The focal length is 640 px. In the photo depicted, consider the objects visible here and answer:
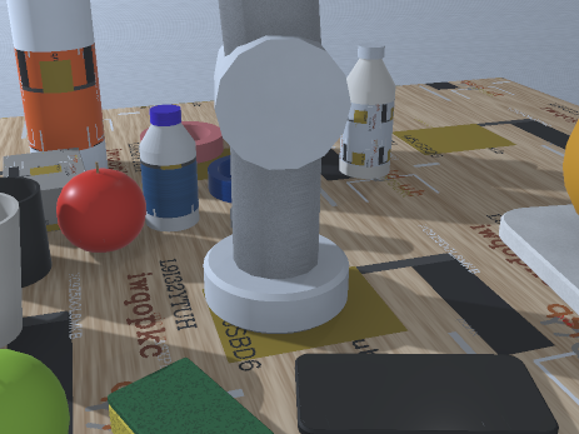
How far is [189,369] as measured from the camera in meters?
0.401

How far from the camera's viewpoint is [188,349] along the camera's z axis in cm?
46.5

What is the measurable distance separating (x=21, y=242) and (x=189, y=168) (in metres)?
0.170

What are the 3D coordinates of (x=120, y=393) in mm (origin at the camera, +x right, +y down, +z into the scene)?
(-100, 104, 381)

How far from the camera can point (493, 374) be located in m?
0.435

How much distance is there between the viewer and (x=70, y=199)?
55.1cm

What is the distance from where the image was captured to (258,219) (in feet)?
1.537

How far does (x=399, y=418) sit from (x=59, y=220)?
1.115 feet

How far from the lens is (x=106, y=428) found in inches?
15.52

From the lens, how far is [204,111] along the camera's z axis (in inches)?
39.65

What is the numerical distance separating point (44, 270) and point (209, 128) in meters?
0.362

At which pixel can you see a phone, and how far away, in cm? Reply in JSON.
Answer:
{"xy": [420, 398], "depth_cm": 41.3}

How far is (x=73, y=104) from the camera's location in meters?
0.700

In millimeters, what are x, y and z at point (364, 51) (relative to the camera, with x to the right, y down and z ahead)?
(83, -185, 714)
